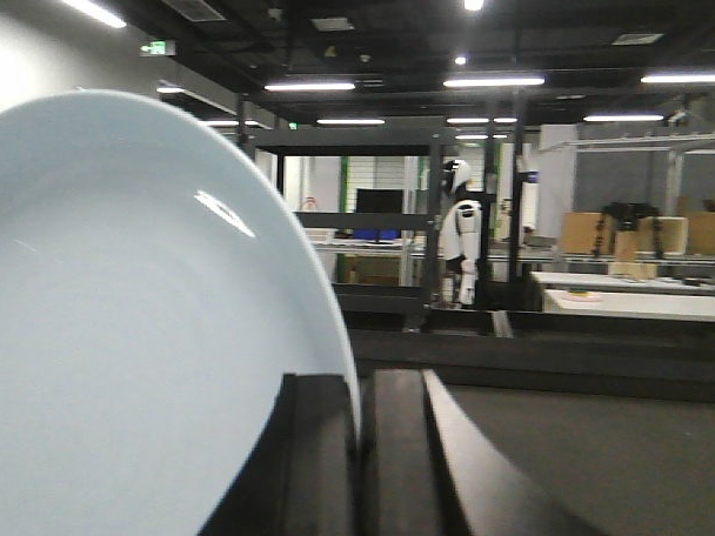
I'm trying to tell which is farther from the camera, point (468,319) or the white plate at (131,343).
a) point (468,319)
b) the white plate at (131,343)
a

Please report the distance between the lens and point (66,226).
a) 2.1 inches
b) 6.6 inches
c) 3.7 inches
b

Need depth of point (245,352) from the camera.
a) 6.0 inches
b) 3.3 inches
a

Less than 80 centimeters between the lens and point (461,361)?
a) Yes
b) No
b

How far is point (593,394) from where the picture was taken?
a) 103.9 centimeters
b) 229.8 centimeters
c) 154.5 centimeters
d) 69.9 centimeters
a

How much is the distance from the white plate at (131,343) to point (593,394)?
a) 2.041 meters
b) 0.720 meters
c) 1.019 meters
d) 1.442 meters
c

